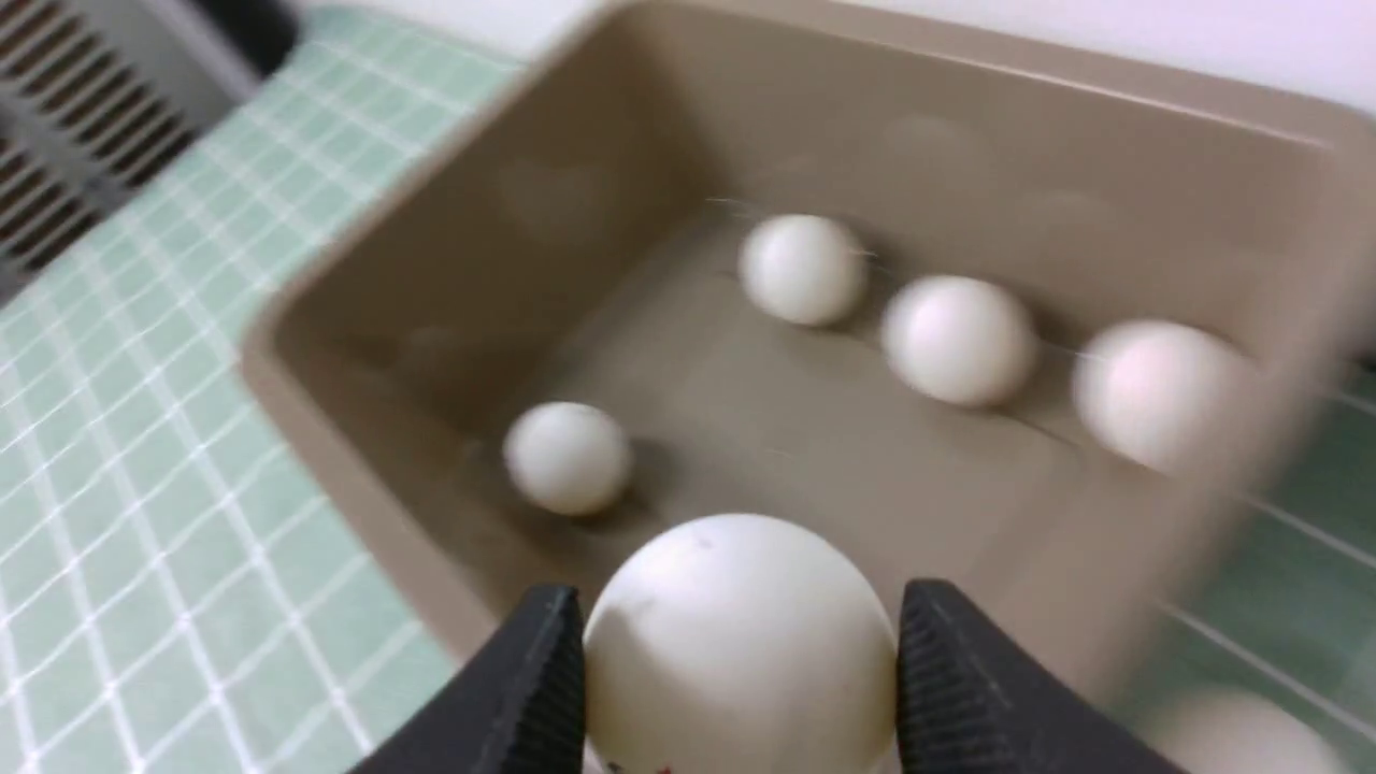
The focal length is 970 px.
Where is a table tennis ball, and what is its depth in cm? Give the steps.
Position in the image: (737, 638)
Endpoints: (585, 643), (894, 643)
Size in pixels = 894 − 585 = 309 px
Real size ≈ 3.5 cm
Depth = focal length × real size / size in pixels = 970 × 3.5 / 309 = 11.0 cm
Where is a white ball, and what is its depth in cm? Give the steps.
Position in the image: (565, 449)
Endpoints: (504, 442), (629, 473)
Size in pixels = √((629 − 504)² + (473 − 442)²) = 129 px
Real size ≈ 4.6 cm
Depth = focal length × real size / size in pixels = 970 × 4.6 / 129 = 34.6 cm
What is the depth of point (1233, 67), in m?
0.235
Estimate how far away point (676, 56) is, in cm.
37.5
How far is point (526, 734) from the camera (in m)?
0.087
